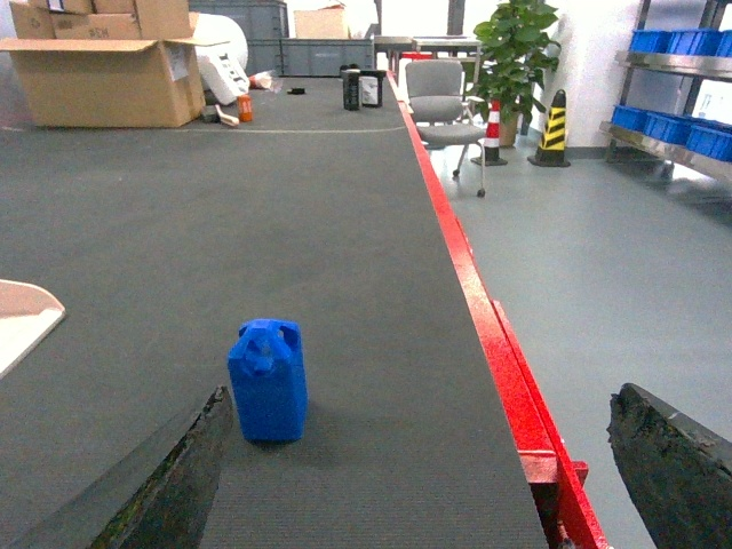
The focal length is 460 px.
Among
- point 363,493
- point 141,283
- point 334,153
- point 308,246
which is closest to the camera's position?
point 363,493

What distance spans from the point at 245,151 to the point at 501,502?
1.073 meters

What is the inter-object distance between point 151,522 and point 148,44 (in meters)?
1.494

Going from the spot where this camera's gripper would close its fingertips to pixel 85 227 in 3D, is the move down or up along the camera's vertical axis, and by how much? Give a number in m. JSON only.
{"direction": "up", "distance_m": 0.116}

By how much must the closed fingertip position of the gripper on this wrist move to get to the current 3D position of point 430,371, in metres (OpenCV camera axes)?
(0.043, 0.058, 0.324)

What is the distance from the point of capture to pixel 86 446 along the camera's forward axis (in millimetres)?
351

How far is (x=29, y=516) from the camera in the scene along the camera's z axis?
0.301 m

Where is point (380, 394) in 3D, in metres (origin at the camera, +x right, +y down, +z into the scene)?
(0.005, 0.096, 0.398)

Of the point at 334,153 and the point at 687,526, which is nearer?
the point at 687,526

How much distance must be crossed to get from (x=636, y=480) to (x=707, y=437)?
0.60 inches

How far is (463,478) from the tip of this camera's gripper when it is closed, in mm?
257

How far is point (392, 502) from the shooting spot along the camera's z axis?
30.8 centimetres

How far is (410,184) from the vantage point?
3.093 feet

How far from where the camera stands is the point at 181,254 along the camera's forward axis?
659 millimetres

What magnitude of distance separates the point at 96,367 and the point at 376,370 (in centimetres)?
26.7

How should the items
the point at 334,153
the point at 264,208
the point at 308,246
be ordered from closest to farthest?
1. the point at 308,246
2. the point at 264,208
3. the point at 334,153

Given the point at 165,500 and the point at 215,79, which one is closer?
the point at 165,500

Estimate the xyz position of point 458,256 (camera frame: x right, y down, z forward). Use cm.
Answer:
(11.9, -3.9, 65.6)

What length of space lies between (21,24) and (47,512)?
156.9 centimetres

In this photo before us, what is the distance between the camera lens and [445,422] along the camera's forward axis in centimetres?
37.0

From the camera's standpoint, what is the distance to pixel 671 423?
0.322 ft

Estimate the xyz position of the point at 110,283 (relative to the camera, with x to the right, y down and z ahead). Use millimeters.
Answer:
(-337, -1, 579)

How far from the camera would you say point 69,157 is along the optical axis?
1110mm

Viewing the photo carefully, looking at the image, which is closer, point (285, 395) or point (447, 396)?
point (285, 395)

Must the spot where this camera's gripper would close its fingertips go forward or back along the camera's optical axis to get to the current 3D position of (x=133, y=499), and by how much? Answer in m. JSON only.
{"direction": "back", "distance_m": 0.035}

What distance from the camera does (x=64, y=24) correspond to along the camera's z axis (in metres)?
1.304

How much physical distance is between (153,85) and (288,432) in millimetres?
1364
